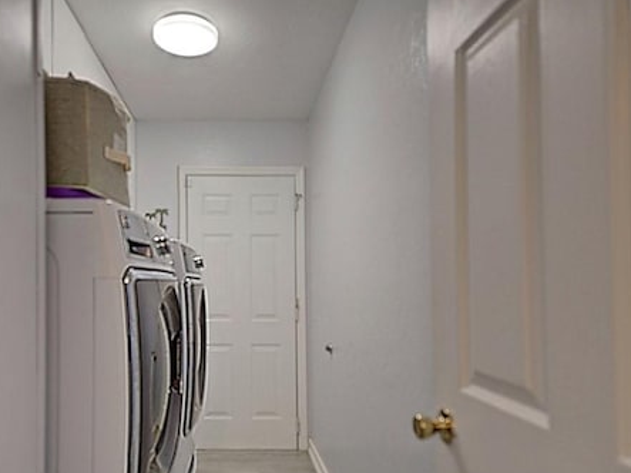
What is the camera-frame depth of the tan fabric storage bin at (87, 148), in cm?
129.2
